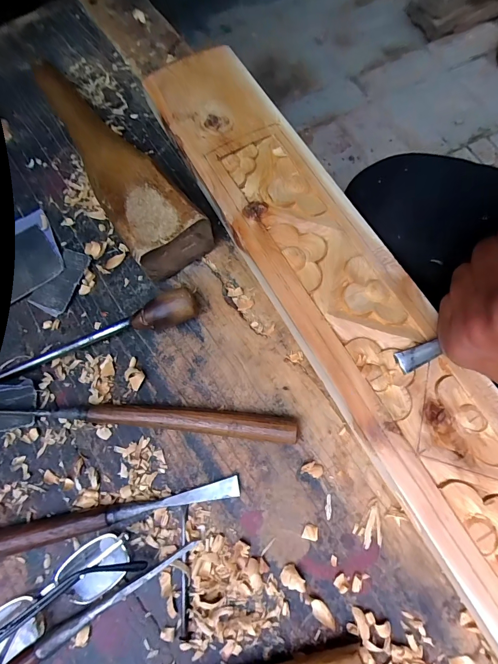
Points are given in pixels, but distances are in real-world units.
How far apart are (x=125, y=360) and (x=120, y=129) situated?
0.24 m

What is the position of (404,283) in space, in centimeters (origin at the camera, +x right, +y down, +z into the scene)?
(11.9, -3.7, 27.3)

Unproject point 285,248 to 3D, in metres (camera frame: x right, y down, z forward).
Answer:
(0.029, -0.067, 0.284)

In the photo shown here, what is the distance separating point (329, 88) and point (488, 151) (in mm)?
453

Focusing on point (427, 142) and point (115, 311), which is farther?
point (427, 142)

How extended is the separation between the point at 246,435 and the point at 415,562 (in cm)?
14.0

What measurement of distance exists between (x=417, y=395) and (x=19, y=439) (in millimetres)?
300

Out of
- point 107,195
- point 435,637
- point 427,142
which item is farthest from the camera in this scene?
point 427,142

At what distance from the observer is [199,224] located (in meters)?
0.28

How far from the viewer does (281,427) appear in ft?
0.83

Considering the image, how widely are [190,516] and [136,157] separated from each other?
0.29 meters

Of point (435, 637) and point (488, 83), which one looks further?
point (488, 83)

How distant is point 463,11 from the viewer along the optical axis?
0.98m

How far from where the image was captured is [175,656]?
23.3 centimetres

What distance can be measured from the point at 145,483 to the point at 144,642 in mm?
97

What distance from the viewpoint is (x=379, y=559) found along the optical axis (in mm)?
241

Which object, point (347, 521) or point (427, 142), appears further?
point (427, 142)

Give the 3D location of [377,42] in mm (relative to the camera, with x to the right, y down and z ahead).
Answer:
(366, -824, 1011)

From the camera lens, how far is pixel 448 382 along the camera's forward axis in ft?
0.81

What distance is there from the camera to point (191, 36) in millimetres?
1107

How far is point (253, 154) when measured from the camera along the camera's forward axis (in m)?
0.31

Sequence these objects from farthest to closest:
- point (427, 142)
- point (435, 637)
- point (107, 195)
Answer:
1. point (427, 142)
2. point (107, 195)
3. point (435, 637)

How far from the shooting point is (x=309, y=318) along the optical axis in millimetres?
266
